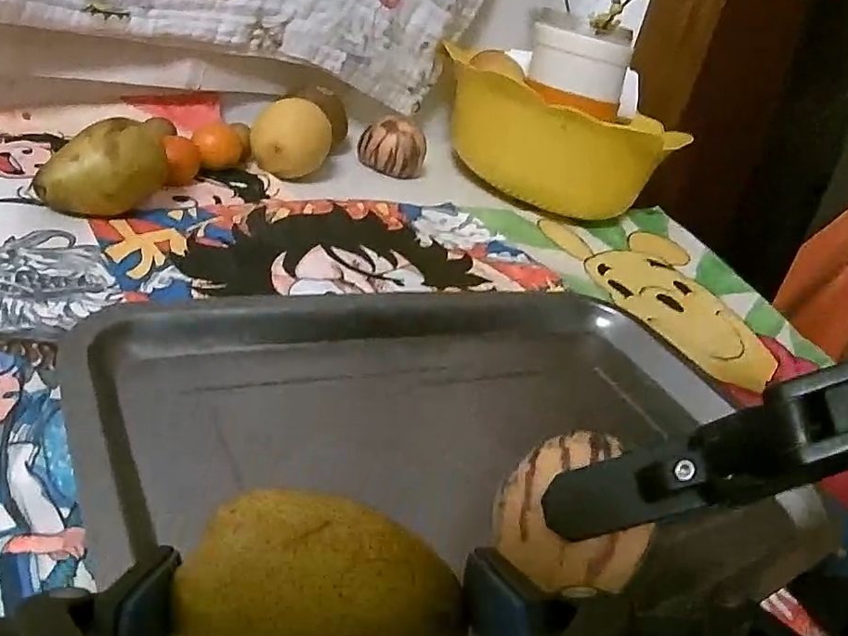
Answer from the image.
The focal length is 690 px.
Question: Could a parallel gripper set to 3.3 inches close around the brown fruit located at x=391, y=146? (yes/no)
Answer: Yes.

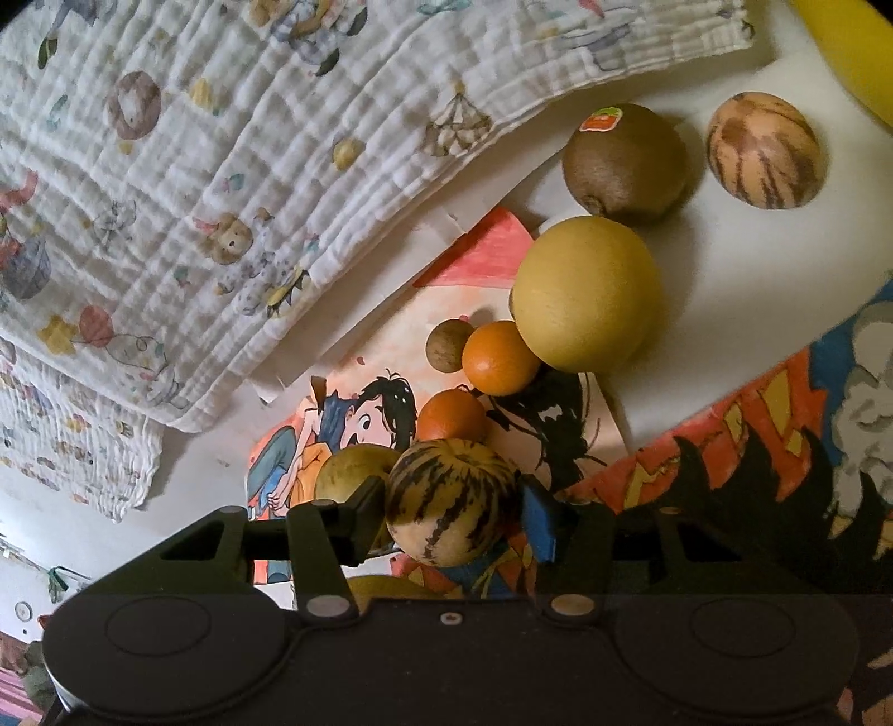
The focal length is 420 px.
Question: Could a parallel gripper set to 4 inches close around the striped round fruit located at x=451, y=490? (yes/no)
Answer: Yes.

